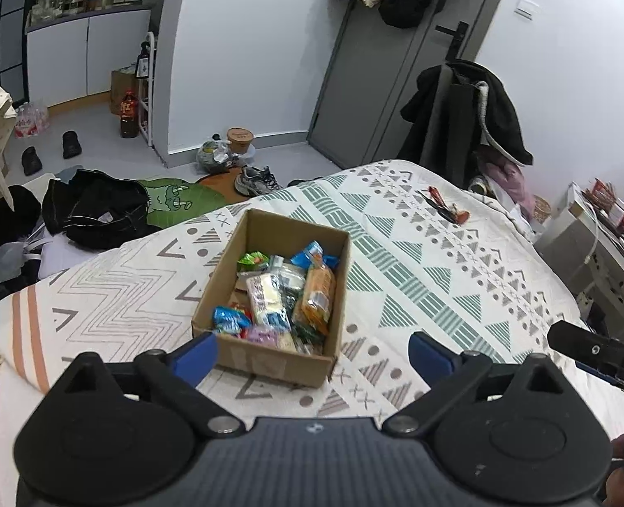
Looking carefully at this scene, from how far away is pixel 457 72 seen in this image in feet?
2.658

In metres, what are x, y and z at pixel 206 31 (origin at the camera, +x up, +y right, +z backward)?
(0.927, -0.440, -0.972)

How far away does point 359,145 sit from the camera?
63.03 inches

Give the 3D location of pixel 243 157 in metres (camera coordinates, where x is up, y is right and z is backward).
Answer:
(0.466, -0.332, -1.406)

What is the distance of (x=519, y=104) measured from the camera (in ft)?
2.966

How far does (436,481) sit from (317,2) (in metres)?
1.704

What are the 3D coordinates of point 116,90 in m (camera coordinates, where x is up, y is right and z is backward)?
(1.046, -1.240, -1.451)

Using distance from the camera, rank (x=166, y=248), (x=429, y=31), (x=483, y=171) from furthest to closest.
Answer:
(x=429, y=31) > (x=483, y=171) > (x=166, y=248)

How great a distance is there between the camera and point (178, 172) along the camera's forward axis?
4.319 ft

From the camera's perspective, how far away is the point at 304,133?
5.911ft

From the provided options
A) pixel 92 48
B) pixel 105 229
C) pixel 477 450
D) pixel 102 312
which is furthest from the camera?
pixel 92 48

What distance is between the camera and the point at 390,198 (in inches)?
27.56

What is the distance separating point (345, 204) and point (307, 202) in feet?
0.277

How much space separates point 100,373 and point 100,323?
33.6 centimetres

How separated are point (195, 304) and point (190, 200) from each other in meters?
0.911

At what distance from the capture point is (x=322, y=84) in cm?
160.5

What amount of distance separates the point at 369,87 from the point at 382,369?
4.803ft

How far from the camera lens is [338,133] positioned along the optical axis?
1680 mm

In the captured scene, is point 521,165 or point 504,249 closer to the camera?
point 504,249

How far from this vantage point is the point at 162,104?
1161 mm

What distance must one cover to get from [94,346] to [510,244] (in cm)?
91.7

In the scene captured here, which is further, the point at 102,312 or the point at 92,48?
the point at 92,48

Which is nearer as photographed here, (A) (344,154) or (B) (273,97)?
(B) (273,97)
